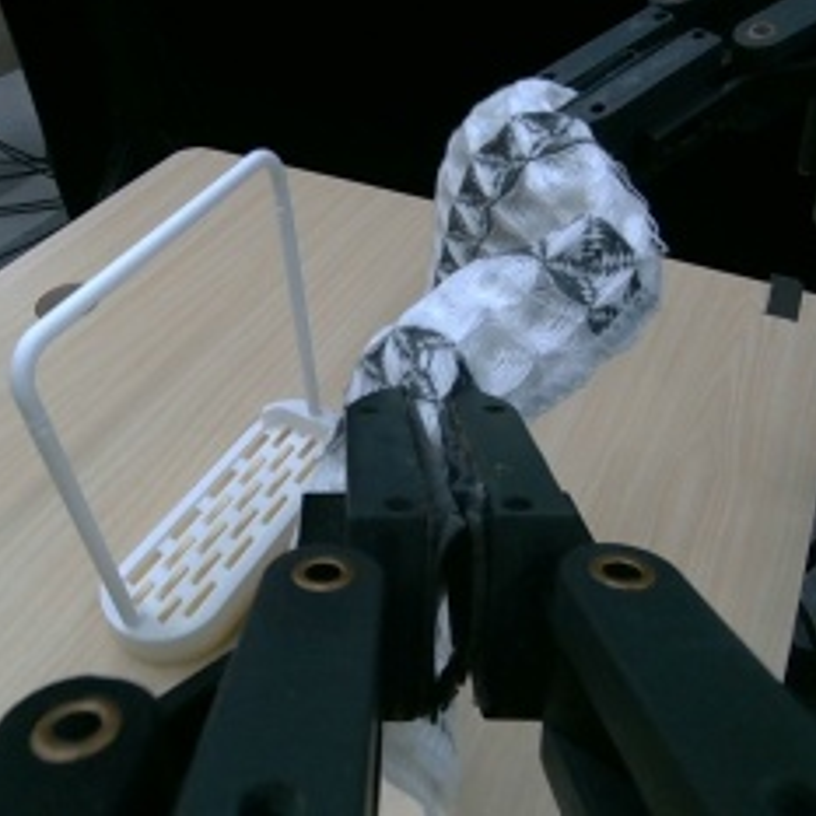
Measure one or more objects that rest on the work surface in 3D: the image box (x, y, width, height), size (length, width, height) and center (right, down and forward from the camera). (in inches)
1. white towel rack: [11, 151, 325, 511], [8.6, 7.1, 1.8], [-4.1, 0.8, 16.9] in

